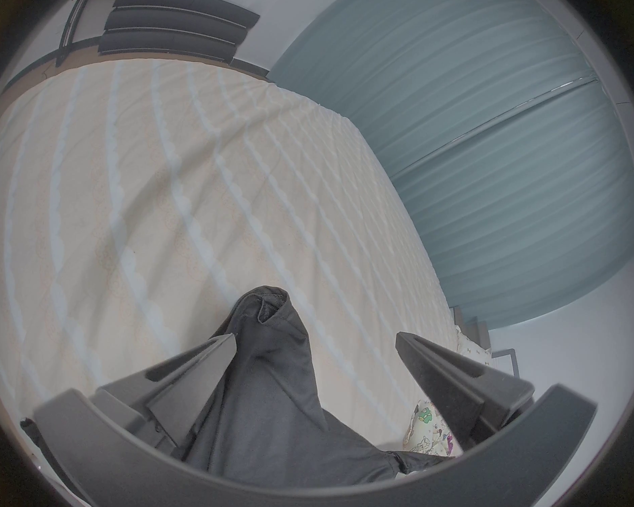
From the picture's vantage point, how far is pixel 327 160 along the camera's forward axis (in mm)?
446

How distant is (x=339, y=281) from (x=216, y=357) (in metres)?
0.249

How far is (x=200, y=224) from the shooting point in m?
0.172

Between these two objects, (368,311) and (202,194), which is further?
(368,311)

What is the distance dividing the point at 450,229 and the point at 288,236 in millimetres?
1360

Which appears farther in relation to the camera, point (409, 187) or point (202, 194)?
point (409, 187)

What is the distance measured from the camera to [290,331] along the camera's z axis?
0.637 ft

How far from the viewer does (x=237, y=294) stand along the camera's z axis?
178mm

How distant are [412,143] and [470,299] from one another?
137.8 centimetres

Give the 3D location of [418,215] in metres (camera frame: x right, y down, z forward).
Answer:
(0.781, -0.287, 1.217)

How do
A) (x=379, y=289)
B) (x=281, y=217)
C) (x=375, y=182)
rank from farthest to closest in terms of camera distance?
(x=375, y=182) > (x=379, y=289) > (x=281, y=217)

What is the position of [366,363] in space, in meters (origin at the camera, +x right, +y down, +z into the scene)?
(0.089, 0.199, 0.280)

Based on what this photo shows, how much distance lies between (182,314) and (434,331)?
850 millimetres

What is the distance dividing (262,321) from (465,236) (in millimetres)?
1485

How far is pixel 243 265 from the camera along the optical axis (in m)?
0.194

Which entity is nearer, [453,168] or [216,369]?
[216,369]

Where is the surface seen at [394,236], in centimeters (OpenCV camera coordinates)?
(28.7, -6.3, 61.3)

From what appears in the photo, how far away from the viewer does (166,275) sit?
0.133m

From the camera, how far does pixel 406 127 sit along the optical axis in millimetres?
996

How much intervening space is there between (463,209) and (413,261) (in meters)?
0.795

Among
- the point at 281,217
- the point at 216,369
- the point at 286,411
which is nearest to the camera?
the point at 216,369

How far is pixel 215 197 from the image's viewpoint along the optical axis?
19.4 centimetres

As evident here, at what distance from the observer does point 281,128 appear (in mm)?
352
